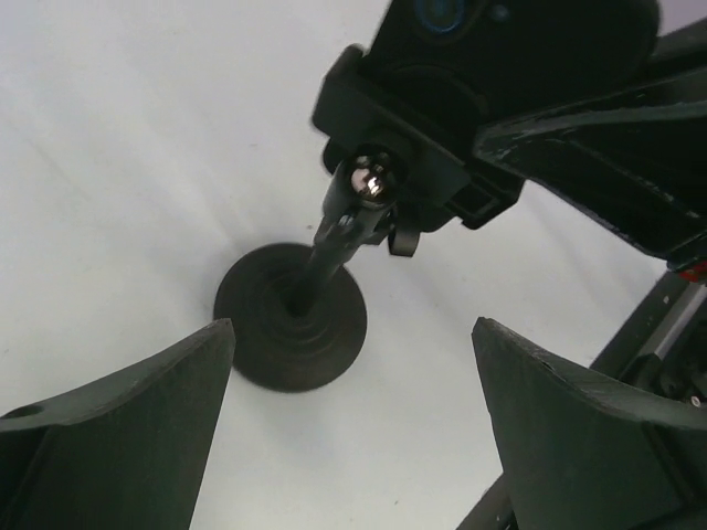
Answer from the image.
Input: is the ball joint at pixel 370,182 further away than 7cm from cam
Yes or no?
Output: Yes.
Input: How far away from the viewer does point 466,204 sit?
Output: 19.4cm.
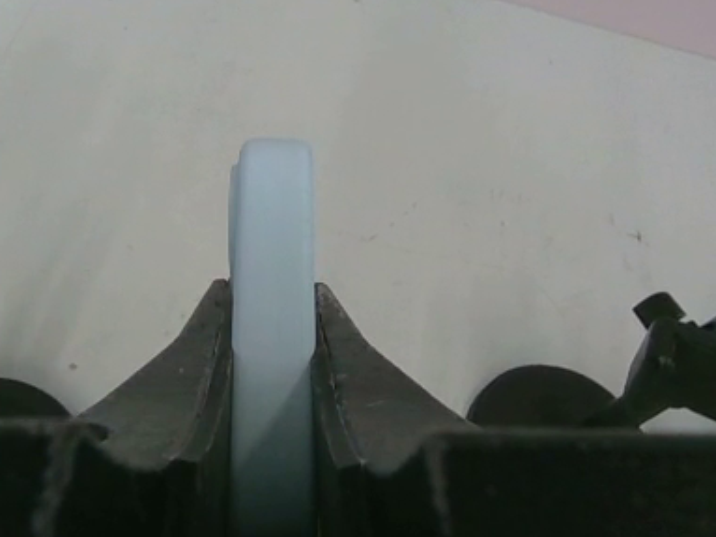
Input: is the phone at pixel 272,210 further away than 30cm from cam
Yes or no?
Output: No.
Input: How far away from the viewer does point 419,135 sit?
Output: 57.2cm.
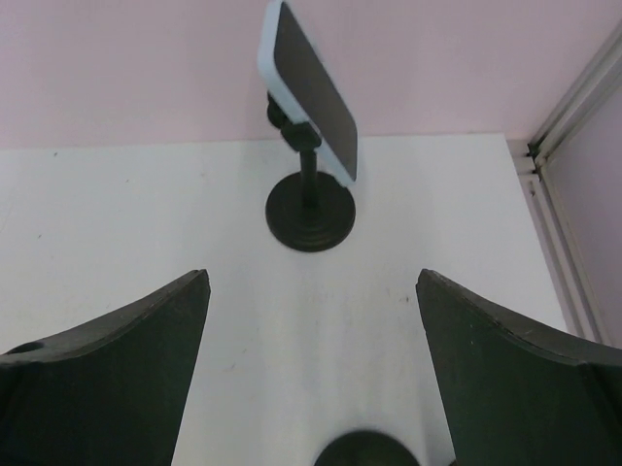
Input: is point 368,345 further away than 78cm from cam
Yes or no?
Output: No.
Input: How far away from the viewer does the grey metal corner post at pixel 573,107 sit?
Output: 47.6cm.
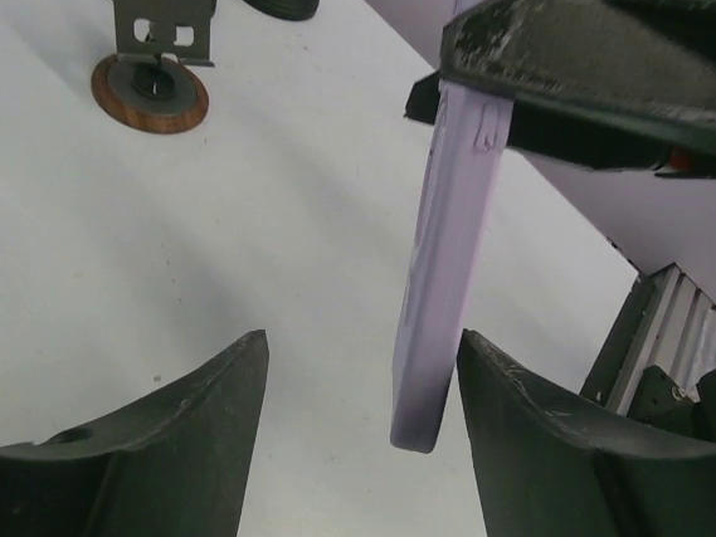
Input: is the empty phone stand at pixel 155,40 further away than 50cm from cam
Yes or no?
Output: No.
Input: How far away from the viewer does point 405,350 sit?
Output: 13.3cm.
